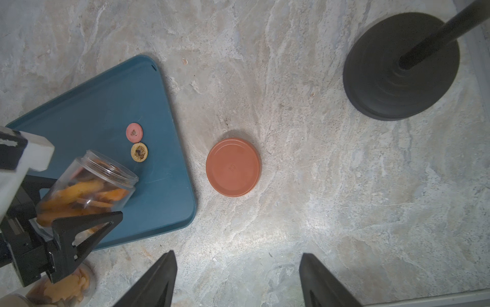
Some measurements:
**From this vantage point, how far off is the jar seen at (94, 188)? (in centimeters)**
24 cm

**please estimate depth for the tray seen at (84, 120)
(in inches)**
12 in

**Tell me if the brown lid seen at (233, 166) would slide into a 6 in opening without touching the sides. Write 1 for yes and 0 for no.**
1

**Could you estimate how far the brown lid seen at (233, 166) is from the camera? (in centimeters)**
25 cm

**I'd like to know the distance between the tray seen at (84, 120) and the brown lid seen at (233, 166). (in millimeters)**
294 mm

